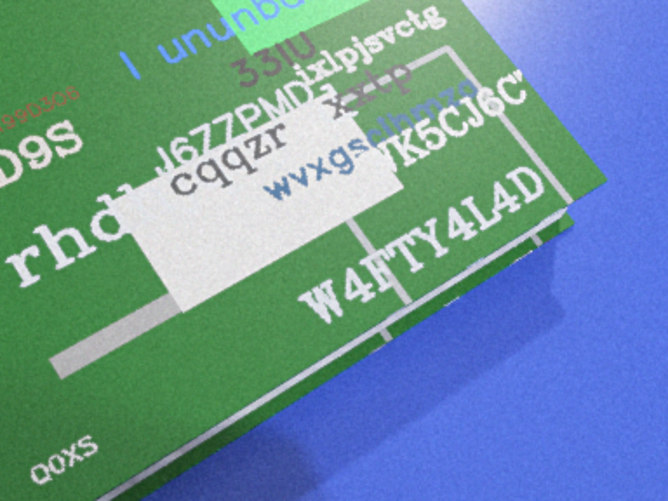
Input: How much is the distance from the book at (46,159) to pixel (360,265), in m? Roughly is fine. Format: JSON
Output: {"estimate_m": 0.04}
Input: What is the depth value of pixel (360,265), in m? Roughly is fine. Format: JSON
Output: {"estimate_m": 0.14}
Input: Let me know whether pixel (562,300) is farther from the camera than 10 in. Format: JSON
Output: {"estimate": false}
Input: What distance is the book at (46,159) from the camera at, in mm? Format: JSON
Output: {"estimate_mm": 143}
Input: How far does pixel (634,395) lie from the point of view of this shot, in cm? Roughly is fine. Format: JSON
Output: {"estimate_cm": 16}
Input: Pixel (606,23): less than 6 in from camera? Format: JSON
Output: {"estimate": false}
